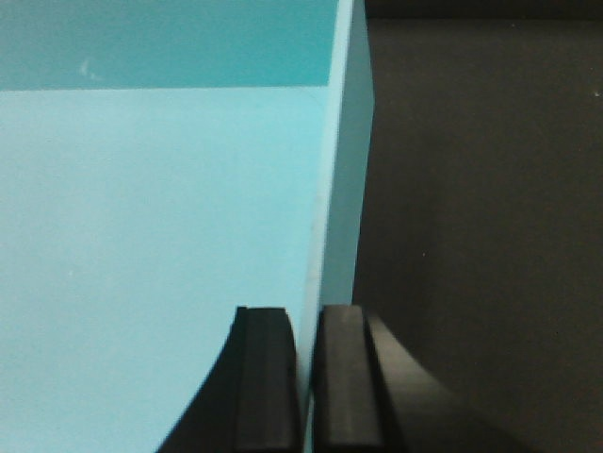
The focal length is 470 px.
(1) Along the viewing direction, how far away is the spot at pixel (136, 113)?
Solution: 259 mm
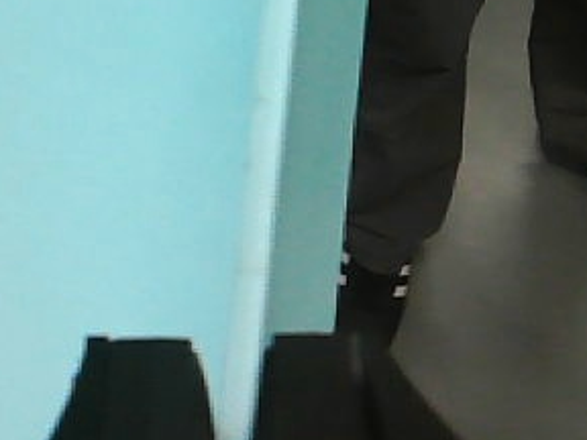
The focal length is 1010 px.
(2) Along the viewing direction, how far away is the spot at pixel (323, 394)?
Solution: 105 mm
